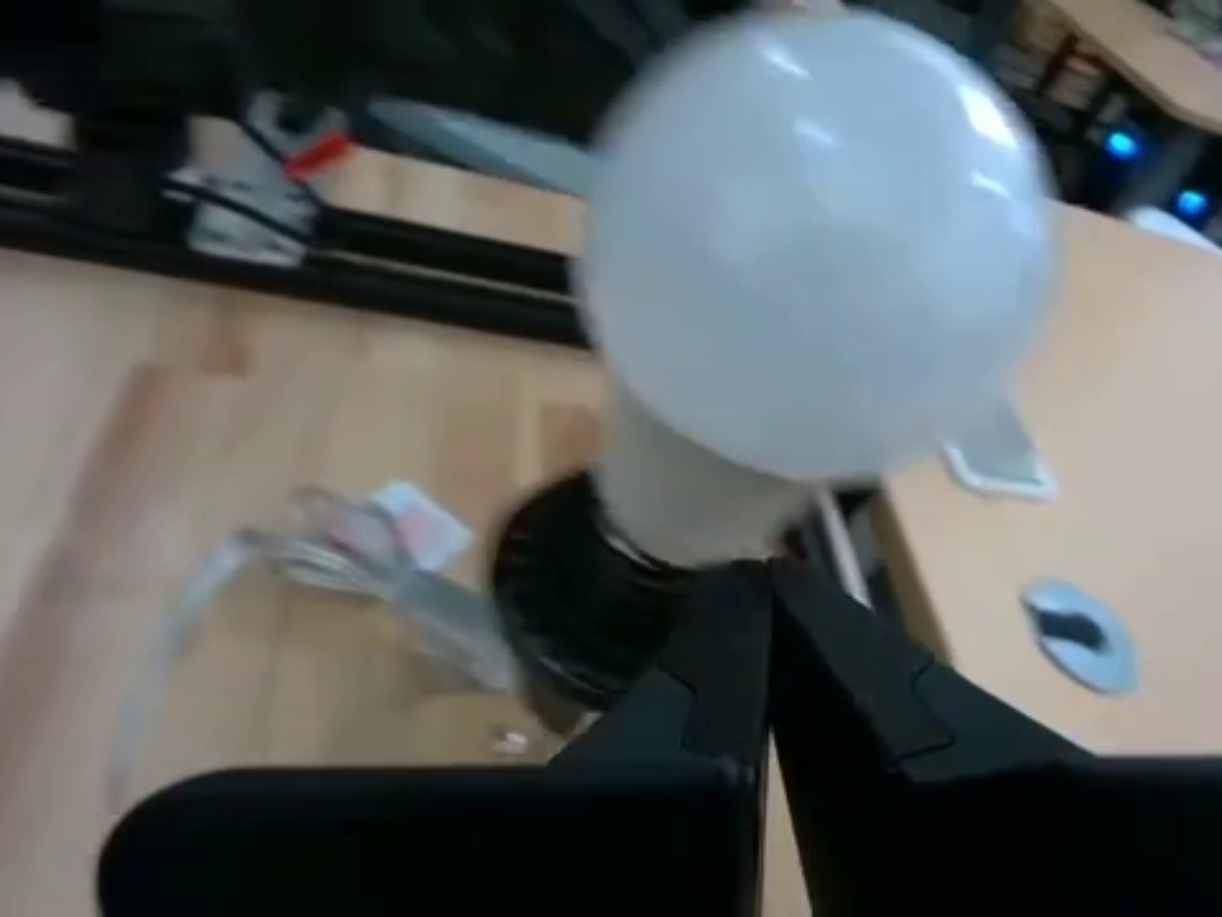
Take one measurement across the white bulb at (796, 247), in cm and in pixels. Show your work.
Actual size: about 5.3 cm
Edges: (586, 247), (1050, 247)
Apparent size = 1050 - 586 = 464 px
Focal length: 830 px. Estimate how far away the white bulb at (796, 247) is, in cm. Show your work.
Depth = focal length * actual size / apparent size = 830 * 5.3 / 464 = 9.5 cm
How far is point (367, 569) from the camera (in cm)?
36.0
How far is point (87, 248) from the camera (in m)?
0.42
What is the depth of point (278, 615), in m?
0.34
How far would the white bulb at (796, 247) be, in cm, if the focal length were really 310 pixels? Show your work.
Depth = focal length * actual size / apparent size = 310 * 5.3 / 464 = 3.5 cm
